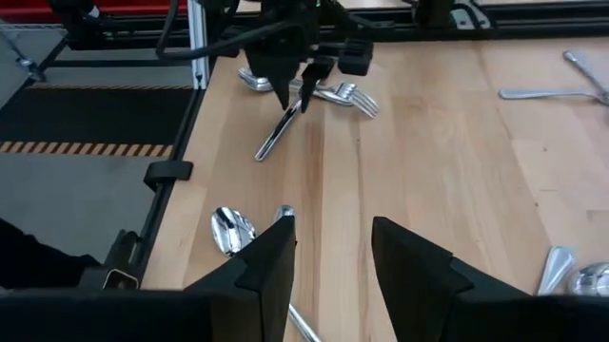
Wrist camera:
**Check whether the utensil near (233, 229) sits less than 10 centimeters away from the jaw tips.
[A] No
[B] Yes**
[A]

